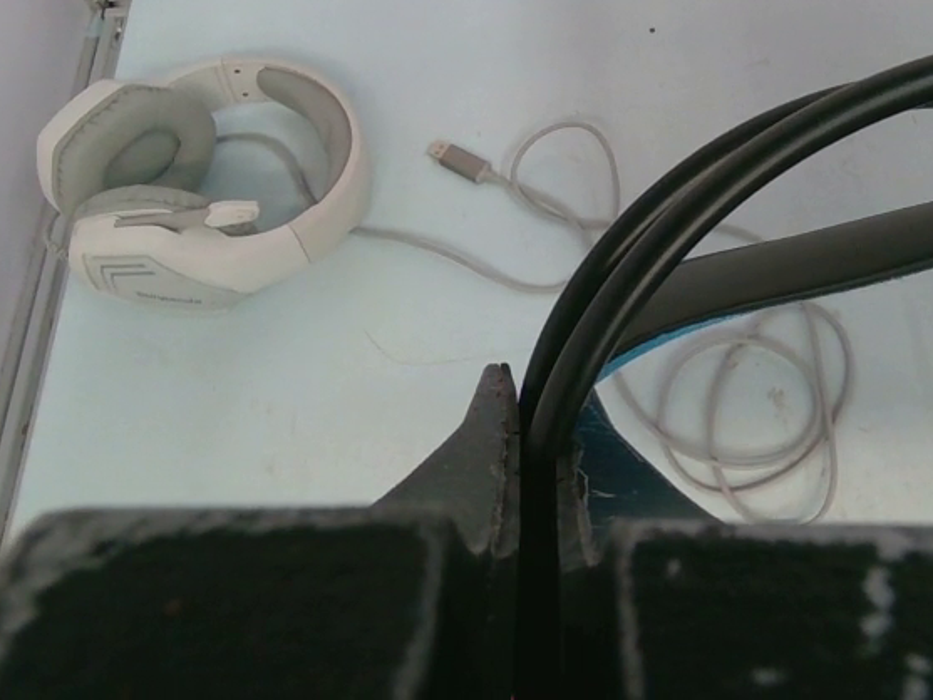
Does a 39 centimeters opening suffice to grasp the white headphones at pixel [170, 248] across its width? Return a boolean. True
